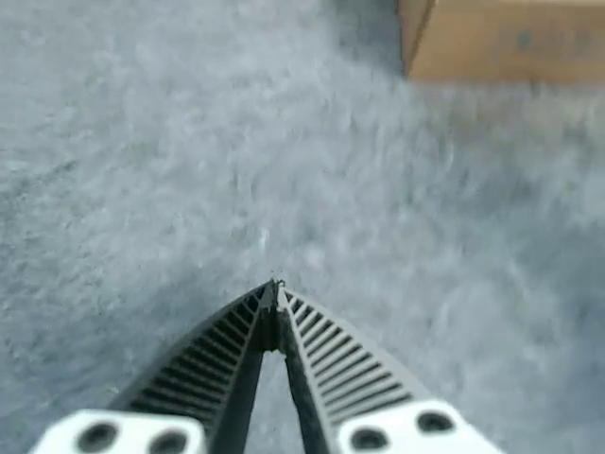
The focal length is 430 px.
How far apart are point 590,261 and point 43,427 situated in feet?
0.702

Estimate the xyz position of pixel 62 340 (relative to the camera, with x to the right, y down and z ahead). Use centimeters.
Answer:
(-9.1, 4.3, 16.3)

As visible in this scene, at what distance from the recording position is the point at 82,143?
195 millimetres

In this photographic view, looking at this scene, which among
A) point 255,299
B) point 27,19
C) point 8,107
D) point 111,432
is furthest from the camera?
point 27,19

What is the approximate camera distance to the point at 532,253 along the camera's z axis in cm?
17.0

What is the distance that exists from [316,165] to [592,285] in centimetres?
11.9

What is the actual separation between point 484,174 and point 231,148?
0.111 m

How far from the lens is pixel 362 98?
200mm

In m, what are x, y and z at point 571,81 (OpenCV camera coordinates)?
(0.124, -0.067, 0.198)

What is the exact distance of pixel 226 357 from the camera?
97 millimetres

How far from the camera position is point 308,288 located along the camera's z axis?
0.167m

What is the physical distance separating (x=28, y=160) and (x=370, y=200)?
6.03 inches

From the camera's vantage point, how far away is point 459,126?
19.4 centimetres

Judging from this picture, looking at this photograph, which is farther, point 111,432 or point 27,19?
point 27,19

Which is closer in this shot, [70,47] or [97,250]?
[97,250]

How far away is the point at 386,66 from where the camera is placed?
0.208 metres

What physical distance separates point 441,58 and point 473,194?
0.062 meters

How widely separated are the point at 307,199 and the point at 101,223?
0.286 ft

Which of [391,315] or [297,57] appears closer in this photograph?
[391,315]

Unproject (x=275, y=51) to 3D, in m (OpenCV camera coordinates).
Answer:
(-0.014, -0.087, 0.213)

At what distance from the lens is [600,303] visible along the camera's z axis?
16.2 centimetres

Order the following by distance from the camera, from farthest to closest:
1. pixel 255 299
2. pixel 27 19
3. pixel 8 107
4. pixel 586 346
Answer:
pixel 27 19 > pixel 8 107 > pixel 586 346 > pixel 255 299

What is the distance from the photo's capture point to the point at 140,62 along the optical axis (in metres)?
0.211
